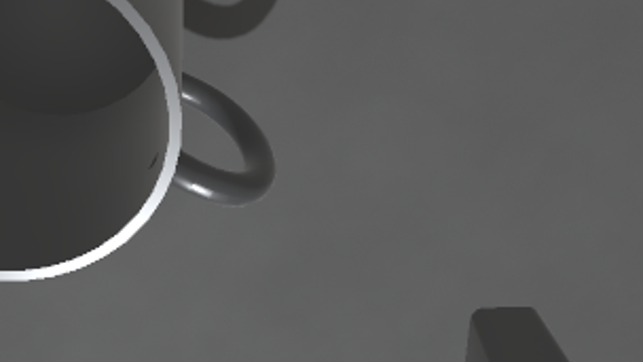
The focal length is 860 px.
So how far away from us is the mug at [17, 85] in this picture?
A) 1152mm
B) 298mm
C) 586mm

B)

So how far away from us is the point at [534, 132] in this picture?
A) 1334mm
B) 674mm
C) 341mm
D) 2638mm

C)

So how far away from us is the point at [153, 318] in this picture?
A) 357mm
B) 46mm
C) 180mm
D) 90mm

A)

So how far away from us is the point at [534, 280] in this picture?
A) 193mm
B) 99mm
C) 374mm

C)

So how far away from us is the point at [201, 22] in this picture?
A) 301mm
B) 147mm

A)

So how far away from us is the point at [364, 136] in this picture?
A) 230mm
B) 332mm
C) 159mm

B)

